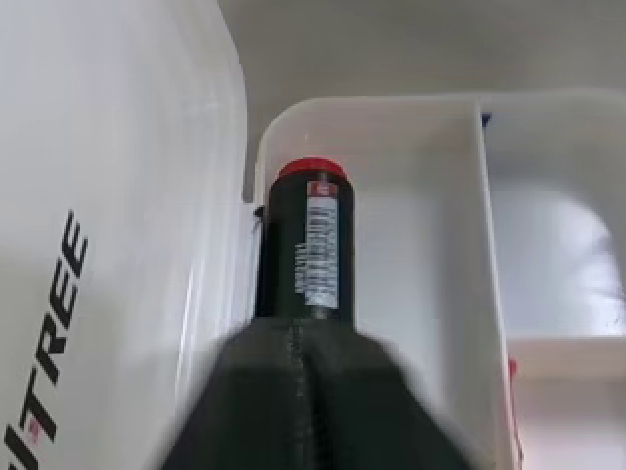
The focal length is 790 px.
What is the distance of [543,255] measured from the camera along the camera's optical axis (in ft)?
0.610

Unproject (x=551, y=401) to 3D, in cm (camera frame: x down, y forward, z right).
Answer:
(3.5, 16.8, 5.0)

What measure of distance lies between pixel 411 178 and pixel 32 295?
11.3 cm

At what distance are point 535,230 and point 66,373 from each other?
0.115 meters

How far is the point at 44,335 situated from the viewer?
0.388ft

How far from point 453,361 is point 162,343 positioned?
0.062 meters

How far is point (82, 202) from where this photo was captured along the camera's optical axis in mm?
128

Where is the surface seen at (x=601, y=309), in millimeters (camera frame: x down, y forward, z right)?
(17, 179, 63)

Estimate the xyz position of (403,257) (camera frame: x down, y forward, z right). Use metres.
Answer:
(0.006, 0.187, 0.021)

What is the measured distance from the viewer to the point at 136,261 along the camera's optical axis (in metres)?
0.150

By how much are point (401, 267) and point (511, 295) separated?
2.5 cm

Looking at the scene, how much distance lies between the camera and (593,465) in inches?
6.28

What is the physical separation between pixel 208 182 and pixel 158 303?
0.039 meters

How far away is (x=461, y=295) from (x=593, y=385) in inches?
1.31

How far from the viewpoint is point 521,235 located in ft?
0.621

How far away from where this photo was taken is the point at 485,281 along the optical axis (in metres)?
0.176

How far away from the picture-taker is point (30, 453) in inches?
4.44

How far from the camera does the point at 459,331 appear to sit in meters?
0.175
